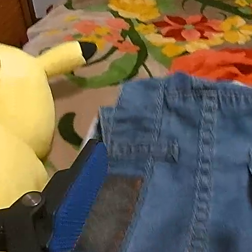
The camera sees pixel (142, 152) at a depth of 0.21 metres.
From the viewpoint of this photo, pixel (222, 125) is 0.21 metres away.
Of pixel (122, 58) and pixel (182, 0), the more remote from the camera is pixel (182, 0).
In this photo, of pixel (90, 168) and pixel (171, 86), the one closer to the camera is pixel (90, 168).
